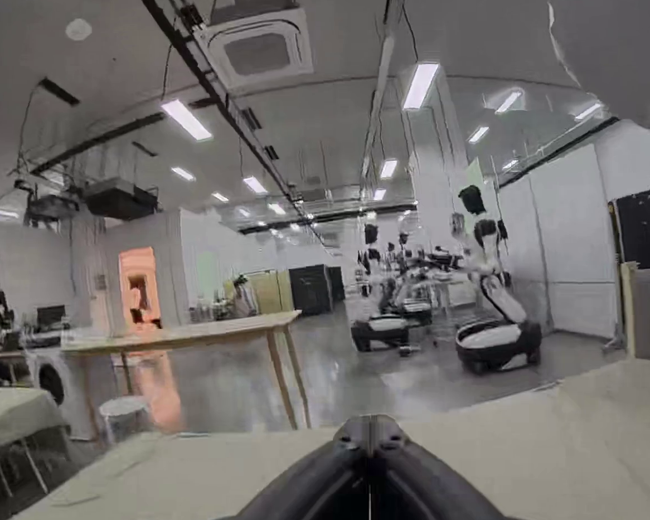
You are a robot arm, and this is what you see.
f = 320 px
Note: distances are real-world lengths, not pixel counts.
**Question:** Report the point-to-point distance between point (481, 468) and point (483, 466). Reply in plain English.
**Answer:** That's roughly 0.5 centimetres.

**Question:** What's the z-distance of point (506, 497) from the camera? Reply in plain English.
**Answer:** It's about 31.8 centimetres away.

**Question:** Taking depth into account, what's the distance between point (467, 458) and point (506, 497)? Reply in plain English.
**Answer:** About 12.2 centimetres apart.

